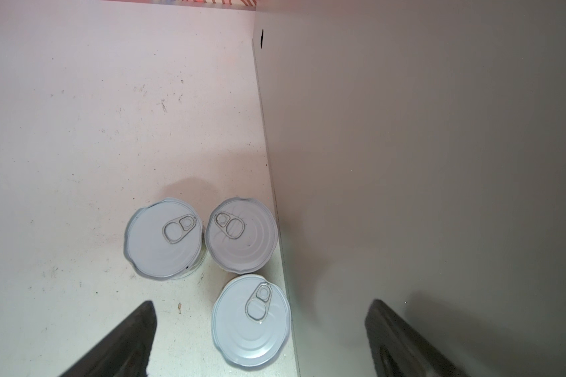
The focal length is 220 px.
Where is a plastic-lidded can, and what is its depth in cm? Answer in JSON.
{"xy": [252, 311], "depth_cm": 20.9}
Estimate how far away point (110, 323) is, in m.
0.239
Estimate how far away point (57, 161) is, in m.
0.285
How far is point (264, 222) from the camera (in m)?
0.237
